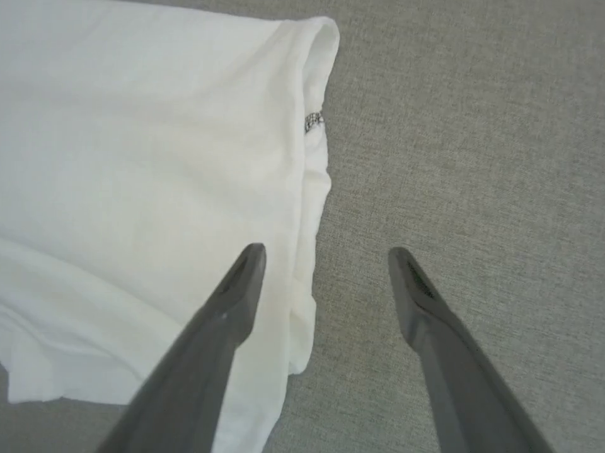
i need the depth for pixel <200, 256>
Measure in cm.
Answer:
Around 15.6 centimetres.
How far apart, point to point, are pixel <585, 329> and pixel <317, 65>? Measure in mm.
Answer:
Around 179 millimetres.
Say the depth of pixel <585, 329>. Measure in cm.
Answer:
Around 13.3 centimetres.
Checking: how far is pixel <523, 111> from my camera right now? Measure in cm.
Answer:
Around 14.8 centimetres.
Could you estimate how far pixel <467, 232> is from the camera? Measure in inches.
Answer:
Around 5.6 inches.
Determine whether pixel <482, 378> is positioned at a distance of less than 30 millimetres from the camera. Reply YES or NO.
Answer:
NO.
